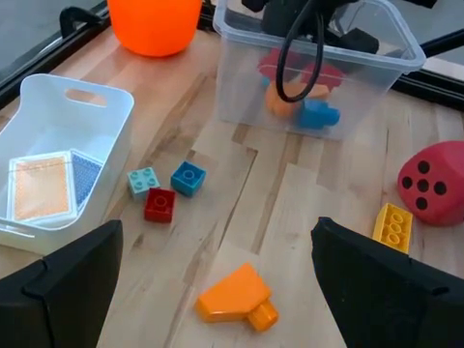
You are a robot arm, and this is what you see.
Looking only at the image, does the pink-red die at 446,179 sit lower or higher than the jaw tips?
higher
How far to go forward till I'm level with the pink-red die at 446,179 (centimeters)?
24.7 cm
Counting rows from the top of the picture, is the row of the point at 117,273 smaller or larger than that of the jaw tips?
larger
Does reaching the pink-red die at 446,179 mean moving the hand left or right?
right
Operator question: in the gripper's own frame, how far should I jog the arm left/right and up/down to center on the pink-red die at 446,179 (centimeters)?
29.4 cm right and 7.2 cm down
